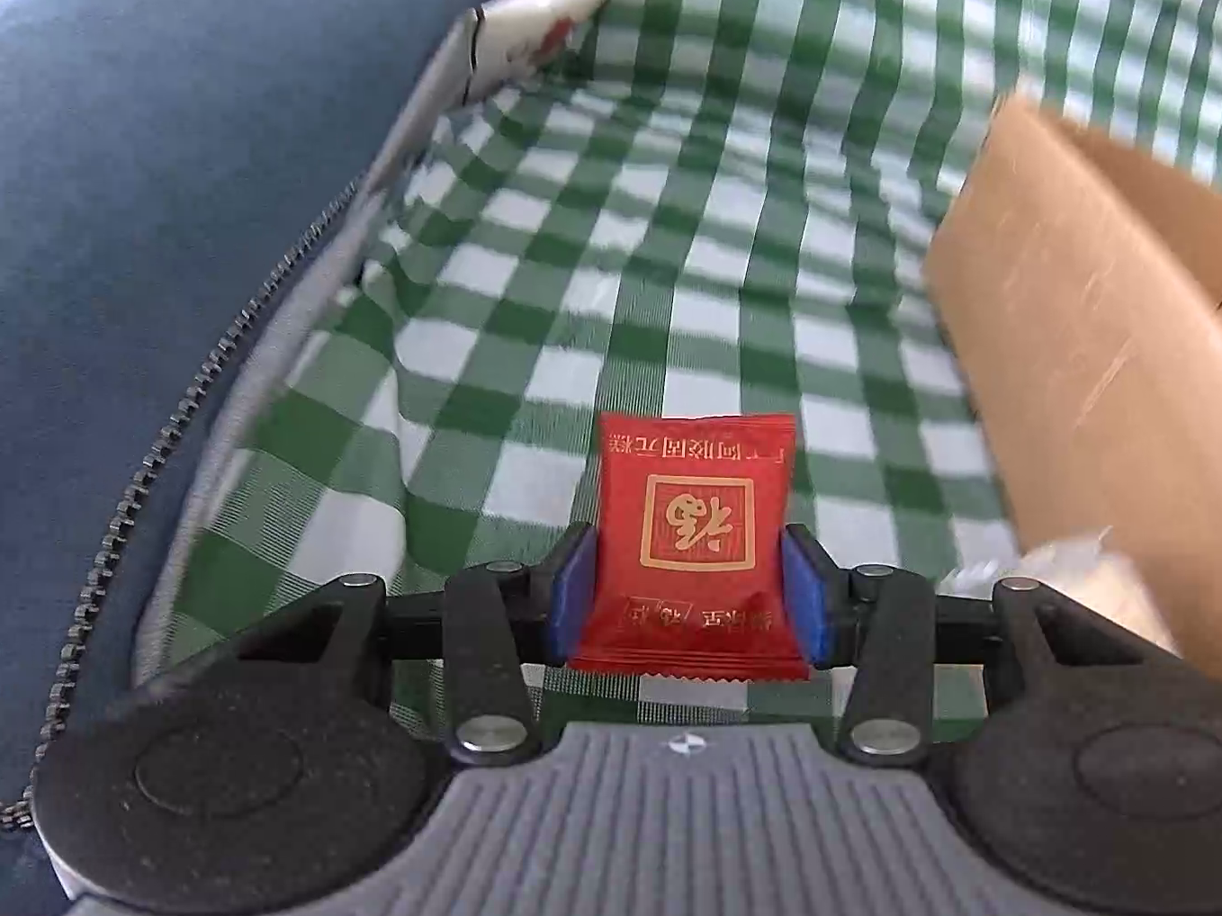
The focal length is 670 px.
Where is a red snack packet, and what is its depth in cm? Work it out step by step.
Position in the image: (692, 493)
Opposite edges: (688, 677), (691, 419)
Size in pixels = √((691 − 688)² + (677 − 419)²) = 258 px
Real size ≈ 5.7 cm
Depth = focal length × real size ÷ size in pixels = 670 × 5.7 ÷ 258 = 14.8 cm
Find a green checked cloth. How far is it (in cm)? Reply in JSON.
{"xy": [697, 221], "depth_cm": 38.4}
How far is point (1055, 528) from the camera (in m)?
0.239
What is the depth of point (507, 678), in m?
0.071
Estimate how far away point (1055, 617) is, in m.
0.083
